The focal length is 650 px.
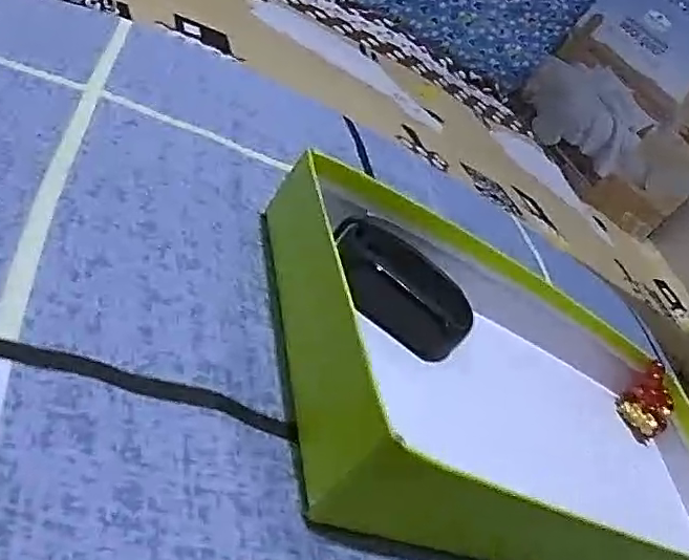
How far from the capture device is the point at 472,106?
1.373 m

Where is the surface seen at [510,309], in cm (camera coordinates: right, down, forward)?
(8.3, 1.2, 32.0)

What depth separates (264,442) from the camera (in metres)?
0.164

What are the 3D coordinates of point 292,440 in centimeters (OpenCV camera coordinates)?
(-1.4, 4.4, 17.2)

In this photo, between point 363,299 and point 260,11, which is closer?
point 363,299

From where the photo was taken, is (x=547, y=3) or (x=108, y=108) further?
(x=547, y=3)

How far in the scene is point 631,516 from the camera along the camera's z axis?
27.1cm

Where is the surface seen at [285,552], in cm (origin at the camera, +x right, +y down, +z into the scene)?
(-1.4, 6.3, 14.0)

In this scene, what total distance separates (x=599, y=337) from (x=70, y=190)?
0.919 feet

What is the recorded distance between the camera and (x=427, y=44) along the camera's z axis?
1.484 metres

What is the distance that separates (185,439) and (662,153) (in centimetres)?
143.7

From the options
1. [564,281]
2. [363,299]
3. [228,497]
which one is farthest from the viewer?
[564,281]

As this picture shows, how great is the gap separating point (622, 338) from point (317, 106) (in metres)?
0.236

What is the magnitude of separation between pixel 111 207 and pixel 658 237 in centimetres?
160.5

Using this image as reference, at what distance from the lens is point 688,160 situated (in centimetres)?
135.5

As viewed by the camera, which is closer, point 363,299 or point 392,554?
point 392,554

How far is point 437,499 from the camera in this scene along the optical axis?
0.152 m

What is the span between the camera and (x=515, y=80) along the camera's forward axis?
1.612m

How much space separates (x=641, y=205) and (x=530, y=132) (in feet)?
1.013

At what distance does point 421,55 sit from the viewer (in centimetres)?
138.1

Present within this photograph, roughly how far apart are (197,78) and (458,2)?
128.0 cm

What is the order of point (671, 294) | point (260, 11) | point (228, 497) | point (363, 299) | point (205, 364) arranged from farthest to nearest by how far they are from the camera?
point (671, 294)
point (260, 11)
point (363, 299)
point (205, 364)
point (228, 497)

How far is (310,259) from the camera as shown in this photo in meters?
0.207
